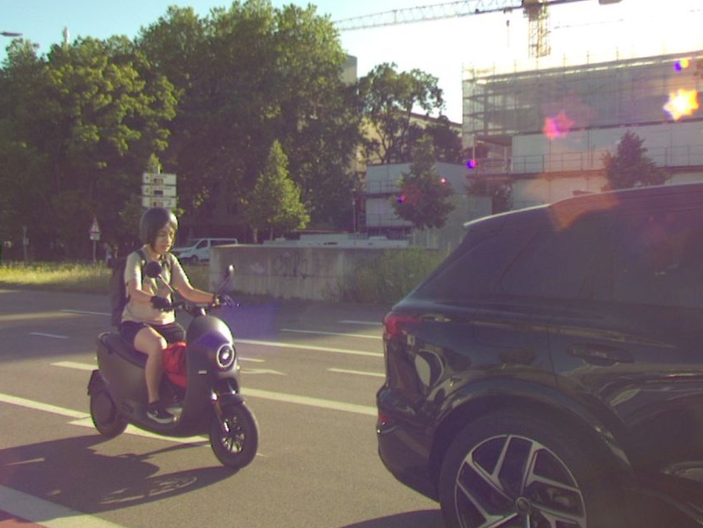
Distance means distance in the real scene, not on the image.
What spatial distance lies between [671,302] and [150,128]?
210 feet

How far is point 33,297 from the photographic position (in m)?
21.0

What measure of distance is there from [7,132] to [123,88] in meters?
9.38

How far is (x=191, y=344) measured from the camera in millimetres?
5883

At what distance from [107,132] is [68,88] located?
424 cm

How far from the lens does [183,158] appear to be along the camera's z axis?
249 ft

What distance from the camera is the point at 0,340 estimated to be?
1217 cm

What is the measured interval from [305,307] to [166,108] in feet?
163

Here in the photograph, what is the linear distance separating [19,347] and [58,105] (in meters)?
56.1

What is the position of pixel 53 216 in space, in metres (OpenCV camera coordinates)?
(-24.55, -3.81, 67.24)

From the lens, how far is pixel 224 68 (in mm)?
78528

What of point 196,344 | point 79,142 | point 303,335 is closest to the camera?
point 196,344

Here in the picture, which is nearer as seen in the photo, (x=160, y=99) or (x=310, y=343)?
(x=310, y=343)

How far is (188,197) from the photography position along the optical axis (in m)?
76.1

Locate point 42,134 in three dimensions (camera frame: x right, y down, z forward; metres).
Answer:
(-23.78, -9.68, 62.45)

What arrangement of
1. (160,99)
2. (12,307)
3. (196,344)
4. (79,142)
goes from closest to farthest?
(196,344)
(12,307)
(79,142)
(160,99)

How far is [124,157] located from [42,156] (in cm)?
654

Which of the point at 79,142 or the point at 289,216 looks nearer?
the point at 289,216

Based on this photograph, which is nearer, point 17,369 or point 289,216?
point 17,369

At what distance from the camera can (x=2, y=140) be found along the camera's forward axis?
2406 inches

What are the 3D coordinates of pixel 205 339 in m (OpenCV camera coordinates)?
(-0.94, 0.46, 5.30)

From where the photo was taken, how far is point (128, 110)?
212 feet

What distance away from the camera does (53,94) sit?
201 feet
